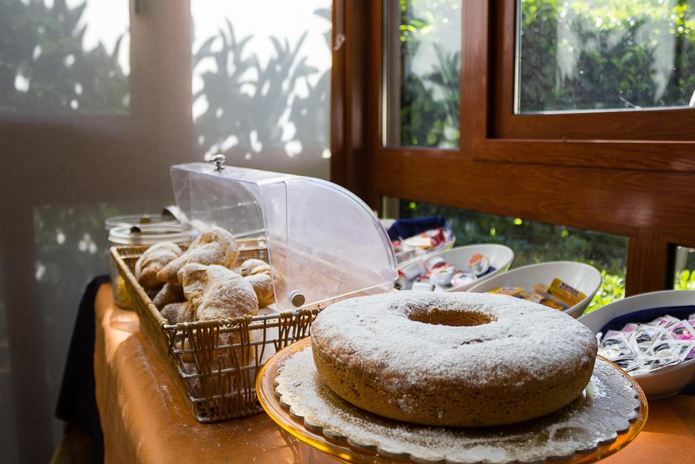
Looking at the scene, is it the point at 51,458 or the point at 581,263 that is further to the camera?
the point at 51,458

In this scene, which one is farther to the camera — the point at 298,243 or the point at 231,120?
the point at 231,120

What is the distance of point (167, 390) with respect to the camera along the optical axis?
896 mm

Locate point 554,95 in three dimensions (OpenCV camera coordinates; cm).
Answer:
(48, -32, 138)

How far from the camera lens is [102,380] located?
1229 mm

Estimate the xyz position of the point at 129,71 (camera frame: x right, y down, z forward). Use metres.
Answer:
(-0.65, -0.48, 1.78)

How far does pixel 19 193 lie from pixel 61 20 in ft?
1.66

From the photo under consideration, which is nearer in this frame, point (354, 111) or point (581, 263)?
point (581, 263)

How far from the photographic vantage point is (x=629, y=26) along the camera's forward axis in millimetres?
1184

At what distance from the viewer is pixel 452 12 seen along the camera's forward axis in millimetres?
1677

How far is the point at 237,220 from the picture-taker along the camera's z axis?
1.22 m

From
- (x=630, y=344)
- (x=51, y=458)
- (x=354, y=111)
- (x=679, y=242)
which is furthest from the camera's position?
(x=354, y=111)

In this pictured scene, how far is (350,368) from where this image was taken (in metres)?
0.53

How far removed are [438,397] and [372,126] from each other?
64.8 inches

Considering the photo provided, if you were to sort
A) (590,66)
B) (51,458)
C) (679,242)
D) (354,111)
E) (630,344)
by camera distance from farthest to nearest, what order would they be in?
(354,111) → (51,458) → (590,66) → (679,242) → (630,344)

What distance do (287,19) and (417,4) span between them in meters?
0.43

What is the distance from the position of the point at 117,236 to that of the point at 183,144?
0.59 m

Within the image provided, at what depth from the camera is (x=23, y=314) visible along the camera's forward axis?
177 centimetres

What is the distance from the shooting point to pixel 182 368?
0.76m

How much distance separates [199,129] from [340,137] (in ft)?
1.58

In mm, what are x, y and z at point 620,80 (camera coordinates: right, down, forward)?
(556, -309, 1215)

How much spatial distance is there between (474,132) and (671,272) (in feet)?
2.06

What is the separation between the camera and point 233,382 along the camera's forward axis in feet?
2.56
